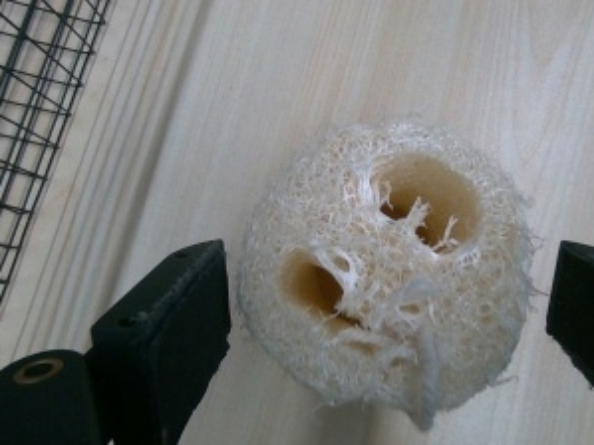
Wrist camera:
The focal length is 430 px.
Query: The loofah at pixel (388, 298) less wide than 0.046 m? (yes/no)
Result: No
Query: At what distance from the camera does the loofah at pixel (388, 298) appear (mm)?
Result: 83 mm
